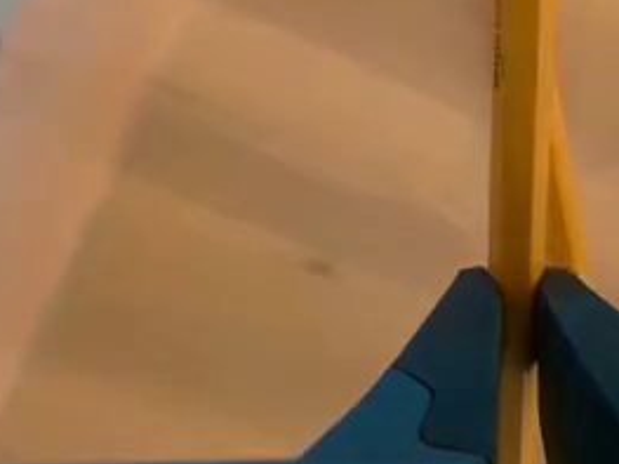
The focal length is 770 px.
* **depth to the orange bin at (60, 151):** 176 mm.
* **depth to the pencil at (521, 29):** 89 mm.
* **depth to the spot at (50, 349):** 175 mm.
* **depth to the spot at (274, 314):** 180 mm.
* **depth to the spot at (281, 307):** 180 mm.
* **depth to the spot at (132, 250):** 177 mm.
